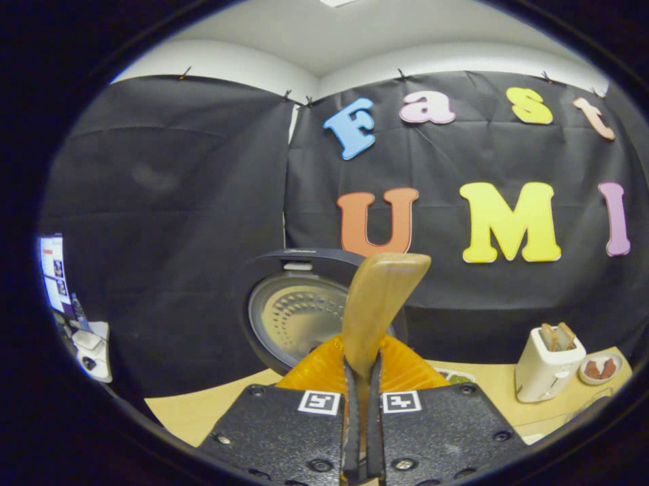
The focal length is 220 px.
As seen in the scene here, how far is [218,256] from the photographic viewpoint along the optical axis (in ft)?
2.48

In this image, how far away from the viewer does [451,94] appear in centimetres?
61.2

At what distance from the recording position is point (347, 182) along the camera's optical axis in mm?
841

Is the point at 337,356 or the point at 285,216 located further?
the point at 285,216

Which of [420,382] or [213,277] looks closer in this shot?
[420,382]

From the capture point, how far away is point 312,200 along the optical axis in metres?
0.91

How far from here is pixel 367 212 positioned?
2.561 ft

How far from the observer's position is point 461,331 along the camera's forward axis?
55.0 cm

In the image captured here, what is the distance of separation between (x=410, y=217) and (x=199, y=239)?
0.77 m

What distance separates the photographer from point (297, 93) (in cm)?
103.0

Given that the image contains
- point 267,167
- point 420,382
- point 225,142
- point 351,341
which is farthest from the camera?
point 267,167

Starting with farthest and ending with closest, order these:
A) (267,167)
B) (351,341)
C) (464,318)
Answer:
(267,167)
(464,318)
(351,341)

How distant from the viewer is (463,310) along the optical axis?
21.91 inches

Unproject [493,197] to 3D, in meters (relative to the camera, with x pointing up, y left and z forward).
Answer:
(0.181, -0.552, 0.546)

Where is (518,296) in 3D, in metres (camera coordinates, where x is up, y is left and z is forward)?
(-0.196, -0.608, 0.461)

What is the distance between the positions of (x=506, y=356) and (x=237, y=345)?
1.01m

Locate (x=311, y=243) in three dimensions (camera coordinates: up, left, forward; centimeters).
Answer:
(-0.2, 5.4, 88.2)

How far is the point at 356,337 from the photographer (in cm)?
9.1

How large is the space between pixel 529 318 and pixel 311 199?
993mm

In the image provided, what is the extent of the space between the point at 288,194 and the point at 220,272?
1.586 feet

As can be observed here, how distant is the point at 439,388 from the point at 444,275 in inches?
25.85

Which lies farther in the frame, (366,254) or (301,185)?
(301,185)

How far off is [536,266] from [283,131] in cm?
129.0
